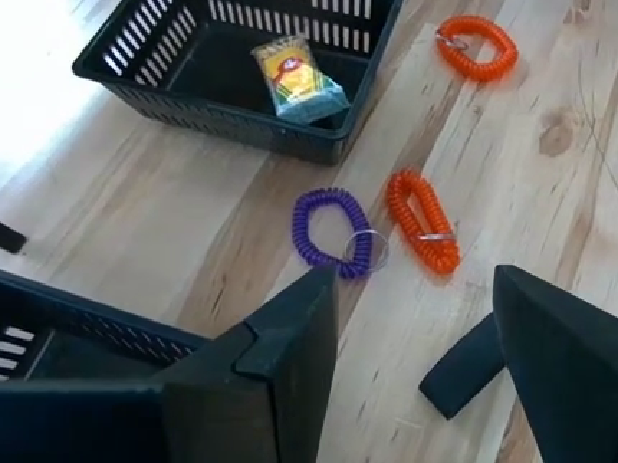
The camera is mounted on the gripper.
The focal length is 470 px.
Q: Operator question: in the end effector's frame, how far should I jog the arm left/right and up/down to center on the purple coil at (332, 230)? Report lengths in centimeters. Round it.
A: Left: 3 centimeters, down: 4 centimeters
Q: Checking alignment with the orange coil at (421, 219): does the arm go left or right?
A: Right
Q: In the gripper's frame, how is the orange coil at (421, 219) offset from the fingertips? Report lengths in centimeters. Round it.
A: Right: 2 centimeters, down: 4 centimeters, forward: 14 centimeters
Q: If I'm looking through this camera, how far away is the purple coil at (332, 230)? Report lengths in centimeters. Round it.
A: Roughly 26 centimeters
